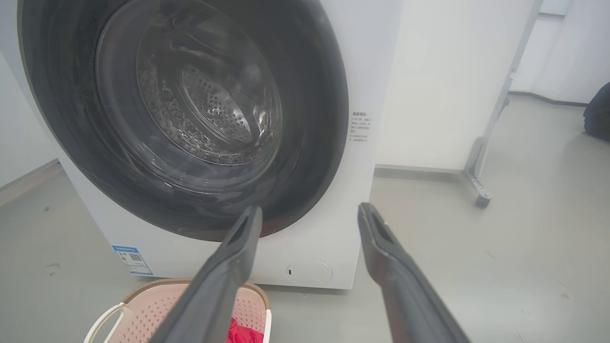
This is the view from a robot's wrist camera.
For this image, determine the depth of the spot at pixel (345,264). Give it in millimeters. 544
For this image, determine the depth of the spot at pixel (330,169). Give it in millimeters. 360
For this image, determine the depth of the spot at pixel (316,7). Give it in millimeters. 268
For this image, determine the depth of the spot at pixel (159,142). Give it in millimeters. 438
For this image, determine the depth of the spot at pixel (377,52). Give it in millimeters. 312
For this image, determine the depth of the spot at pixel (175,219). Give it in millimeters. 453
